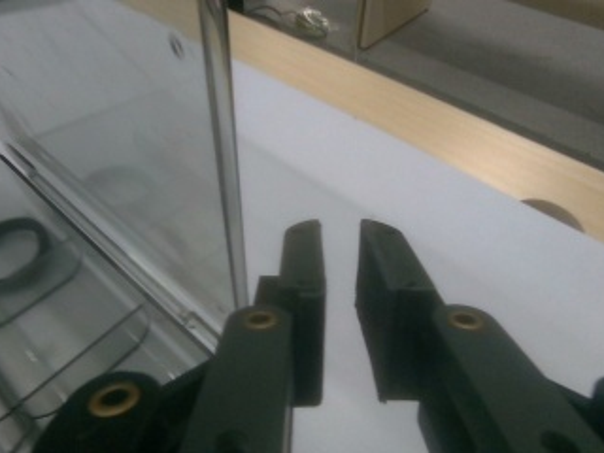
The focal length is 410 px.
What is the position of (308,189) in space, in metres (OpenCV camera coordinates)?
(0.004, -0.024, 0.268)

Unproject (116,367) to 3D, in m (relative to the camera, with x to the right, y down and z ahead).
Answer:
(-0.086, 0.065, 0.190)

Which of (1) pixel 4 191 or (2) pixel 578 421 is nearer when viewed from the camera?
(2) pixel 578 421

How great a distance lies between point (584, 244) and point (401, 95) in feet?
0.669

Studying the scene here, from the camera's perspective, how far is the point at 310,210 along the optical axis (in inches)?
10.11

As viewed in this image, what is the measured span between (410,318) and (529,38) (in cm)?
236.1

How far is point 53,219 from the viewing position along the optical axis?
24.5 centimetres

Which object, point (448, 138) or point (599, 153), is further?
point (599, 153)

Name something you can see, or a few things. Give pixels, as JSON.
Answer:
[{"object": "lid", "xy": [93, 121]}]

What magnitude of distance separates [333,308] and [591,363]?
12.8 cm

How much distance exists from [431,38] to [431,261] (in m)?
1.995

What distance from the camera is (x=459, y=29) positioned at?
2001 mm

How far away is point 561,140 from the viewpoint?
4.877ft

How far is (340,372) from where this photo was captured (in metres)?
0.192

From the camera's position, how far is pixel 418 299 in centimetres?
7.4

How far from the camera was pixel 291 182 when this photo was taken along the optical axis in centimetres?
27.2

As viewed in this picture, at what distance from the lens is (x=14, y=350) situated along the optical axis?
19.4 cm

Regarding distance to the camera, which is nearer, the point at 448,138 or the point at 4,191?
the point at 4,191
